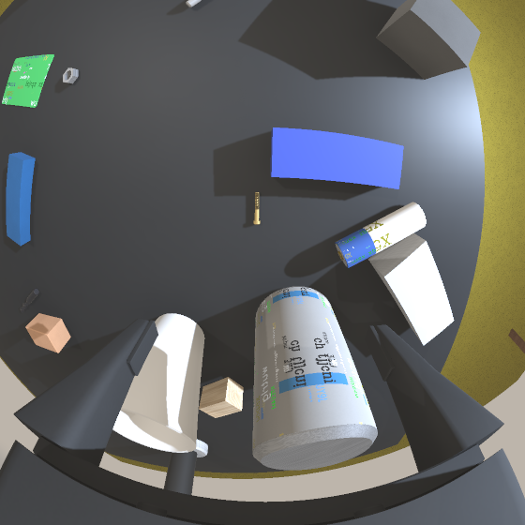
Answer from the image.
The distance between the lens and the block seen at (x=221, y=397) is twenty-one centimetres.
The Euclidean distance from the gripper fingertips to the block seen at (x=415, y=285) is fourteen centimetres.
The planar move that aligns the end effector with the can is two centimetres right and four centimetres down.
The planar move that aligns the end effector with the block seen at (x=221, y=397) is four centimetres left and sixteen centimetres down.
